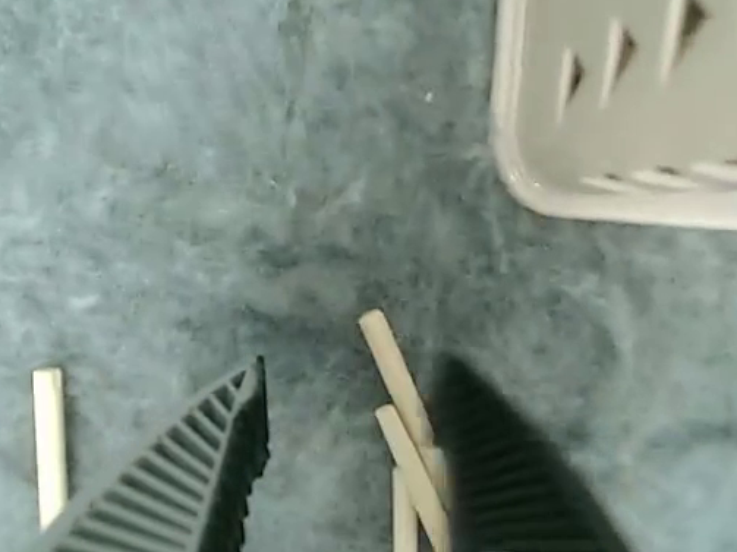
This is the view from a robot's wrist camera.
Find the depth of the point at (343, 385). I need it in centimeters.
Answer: 15.3
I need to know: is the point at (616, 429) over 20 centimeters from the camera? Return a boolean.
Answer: False
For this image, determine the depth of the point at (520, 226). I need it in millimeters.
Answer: 163
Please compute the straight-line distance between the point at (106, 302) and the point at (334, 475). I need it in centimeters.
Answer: 6.5
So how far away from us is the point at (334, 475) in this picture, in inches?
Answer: 6.0
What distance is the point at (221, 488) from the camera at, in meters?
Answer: 0.095
